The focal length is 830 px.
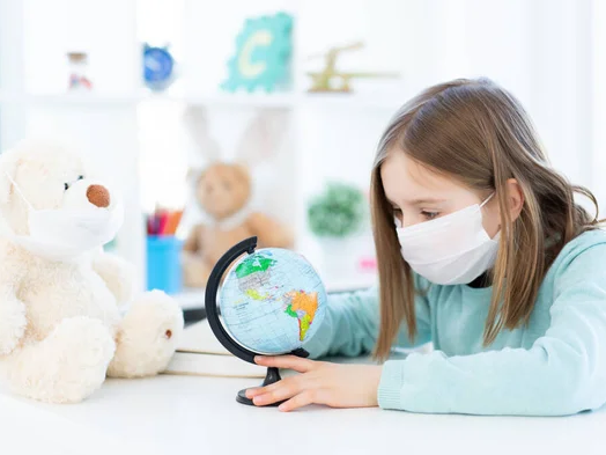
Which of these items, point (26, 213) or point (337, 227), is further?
point (337, 227)

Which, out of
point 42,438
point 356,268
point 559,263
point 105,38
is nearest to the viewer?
point 42,438

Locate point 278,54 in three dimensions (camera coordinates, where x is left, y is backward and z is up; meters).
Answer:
(0.07, -2.35, 0.49)

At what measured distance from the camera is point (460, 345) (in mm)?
1346

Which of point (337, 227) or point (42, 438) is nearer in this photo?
point (42, 438)

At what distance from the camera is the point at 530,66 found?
96.4 inches

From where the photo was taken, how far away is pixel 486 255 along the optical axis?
1217 mm

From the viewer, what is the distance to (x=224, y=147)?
2374 millimetres

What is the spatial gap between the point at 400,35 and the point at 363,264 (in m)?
0.75

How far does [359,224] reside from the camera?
252 centimetres

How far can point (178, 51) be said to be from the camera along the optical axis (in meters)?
2.38

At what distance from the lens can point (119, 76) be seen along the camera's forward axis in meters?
2.15

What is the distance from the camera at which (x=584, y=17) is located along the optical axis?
2.29m

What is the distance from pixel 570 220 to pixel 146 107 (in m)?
1.45

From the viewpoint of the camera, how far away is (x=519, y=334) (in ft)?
4.09

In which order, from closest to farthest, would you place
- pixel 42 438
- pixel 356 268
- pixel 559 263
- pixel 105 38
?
pixel 42 438, pixel 559 263, pixel 105 38, pixel 356 268

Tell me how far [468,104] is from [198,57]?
1.34m

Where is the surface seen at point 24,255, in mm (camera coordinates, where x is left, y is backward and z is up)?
(350, -1048, -35)

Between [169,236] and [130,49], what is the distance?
501mm

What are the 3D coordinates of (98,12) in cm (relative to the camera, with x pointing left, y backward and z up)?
(52, -212, 55)

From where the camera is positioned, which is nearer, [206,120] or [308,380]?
[308,380]

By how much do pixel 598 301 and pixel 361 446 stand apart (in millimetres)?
385

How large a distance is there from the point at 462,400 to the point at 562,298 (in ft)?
0.73
